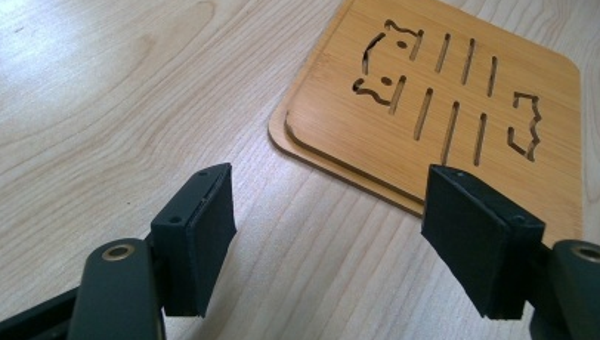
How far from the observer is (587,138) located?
17.6cm

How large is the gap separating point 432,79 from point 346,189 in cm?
7.9

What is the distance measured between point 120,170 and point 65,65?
0.200 ft

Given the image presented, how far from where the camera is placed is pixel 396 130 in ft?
0.478

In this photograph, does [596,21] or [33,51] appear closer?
[33,51]

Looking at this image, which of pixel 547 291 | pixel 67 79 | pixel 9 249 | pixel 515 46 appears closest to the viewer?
pixel 547 291

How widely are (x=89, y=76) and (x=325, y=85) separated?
107 millimetres

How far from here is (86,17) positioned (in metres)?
0.157

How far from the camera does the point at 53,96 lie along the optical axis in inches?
5.30

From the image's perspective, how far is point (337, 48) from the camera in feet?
0.536

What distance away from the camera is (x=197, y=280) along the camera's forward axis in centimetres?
6.9

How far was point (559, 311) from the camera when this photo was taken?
5.7cm

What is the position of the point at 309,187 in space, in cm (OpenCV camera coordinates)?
(0.4, 0.7, 13.5)

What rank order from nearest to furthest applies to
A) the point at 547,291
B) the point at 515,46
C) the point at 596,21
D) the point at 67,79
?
the point at 547,291
the point at 67,79
the point at 515,46
the point at 596,21

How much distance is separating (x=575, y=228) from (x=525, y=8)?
0.558 feet

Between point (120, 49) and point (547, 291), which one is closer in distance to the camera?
point (547, 291)

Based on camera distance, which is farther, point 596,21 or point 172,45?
point 596,21

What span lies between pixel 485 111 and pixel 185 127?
0.146 meters

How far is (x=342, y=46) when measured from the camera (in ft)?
0.539

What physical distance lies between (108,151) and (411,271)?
13.0 cm

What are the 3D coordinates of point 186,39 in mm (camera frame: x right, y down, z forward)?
(-57, -66, 161)

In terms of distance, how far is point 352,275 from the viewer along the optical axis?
0.400 feet

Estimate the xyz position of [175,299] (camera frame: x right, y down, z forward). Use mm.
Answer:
(-27, 28, 70)
